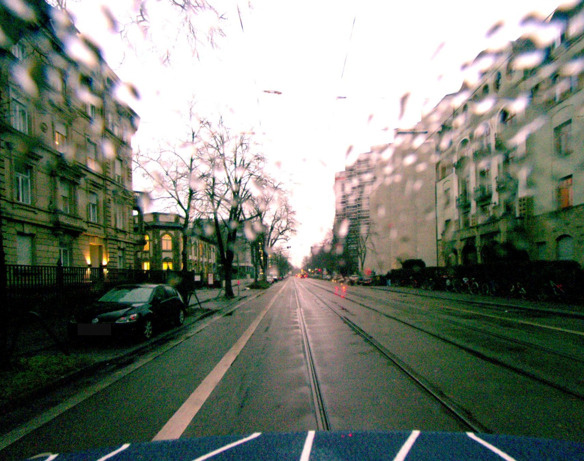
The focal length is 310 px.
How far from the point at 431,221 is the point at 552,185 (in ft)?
73.1

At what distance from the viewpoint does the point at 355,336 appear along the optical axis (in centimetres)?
764

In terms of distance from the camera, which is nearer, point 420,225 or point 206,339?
point 206,339

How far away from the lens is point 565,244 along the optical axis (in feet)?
61.8

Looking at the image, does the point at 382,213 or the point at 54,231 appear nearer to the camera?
the point at 54,231

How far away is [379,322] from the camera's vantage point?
973 cm

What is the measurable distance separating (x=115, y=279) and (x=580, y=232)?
2625 cm

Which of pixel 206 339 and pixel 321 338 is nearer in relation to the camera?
pixel 321 338

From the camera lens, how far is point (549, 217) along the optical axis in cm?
2013

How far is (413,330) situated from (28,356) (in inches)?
366

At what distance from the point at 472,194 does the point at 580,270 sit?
51.1 feet

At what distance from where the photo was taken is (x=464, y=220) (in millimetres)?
30191

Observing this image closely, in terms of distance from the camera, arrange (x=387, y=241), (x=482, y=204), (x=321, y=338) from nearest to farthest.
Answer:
(x=321, y=338)
(x=482, y=204)
(x=387, y=241)

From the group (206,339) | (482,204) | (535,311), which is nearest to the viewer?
(206,339)

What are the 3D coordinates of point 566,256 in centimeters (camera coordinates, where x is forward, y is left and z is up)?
(1867, -1767, -168)

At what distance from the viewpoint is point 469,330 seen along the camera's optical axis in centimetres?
790

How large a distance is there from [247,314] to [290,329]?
189 inches

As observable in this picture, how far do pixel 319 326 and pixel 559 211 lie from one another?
19813 mm

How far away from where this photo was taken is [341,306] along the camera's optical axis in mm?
14637

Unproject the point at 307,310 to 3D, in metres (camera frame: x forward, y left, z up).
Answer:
(13.48, -0.72, -3.63)

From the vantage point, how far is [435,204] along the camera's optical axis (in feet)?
139

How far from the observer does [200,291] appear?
31674mm

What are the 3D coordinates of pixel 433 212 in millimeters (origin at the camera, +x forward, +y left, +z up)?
(42254, -19702, 2368)
